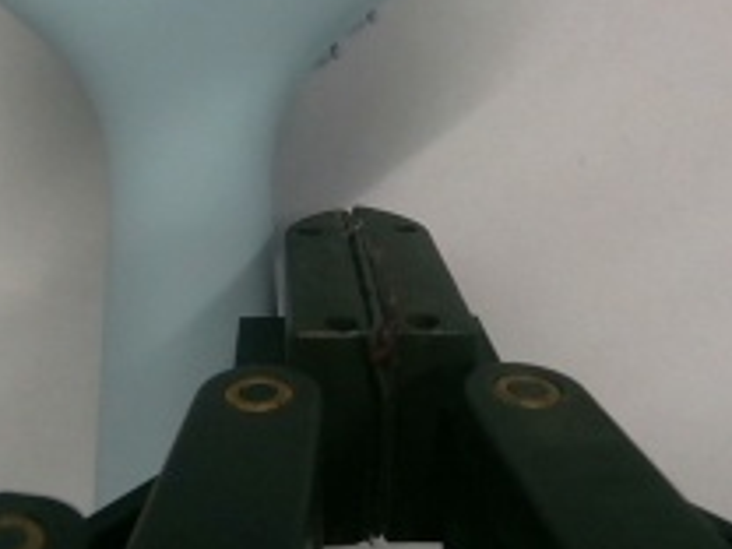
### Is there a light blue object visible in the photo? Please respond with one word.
Yes

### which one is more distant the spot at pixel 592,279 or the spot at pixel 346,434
spot at pixel 592,279

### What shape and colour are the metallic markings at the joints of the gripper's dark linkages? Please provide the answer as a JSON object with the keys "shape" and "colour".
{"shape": "ring", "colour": "brass"}

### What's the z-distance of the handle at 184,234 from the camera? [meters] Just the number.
0.095

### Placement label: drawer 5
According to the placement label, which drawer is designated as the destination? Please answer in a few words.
Drawer 5

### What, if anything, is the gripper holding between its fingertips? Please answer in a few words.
Nothing is being held.

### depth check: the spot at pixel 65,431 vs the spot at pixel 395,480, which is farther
spot at pixel 65,431

